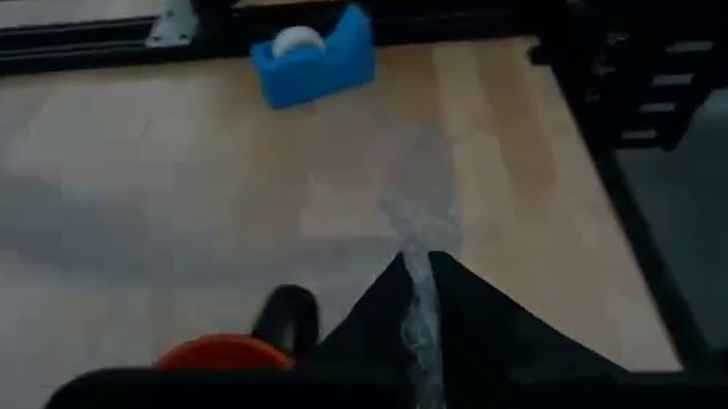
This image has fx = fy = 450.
Between point (17, 230) and point (700, 139), the one that lies farther from the camera is point (700, 139).
The distance between the lens and point (289, 203) is thirty-nine centimetres.
The nearer to the camera, of point (307, 6) and point (557, 189), is point (557, 189).
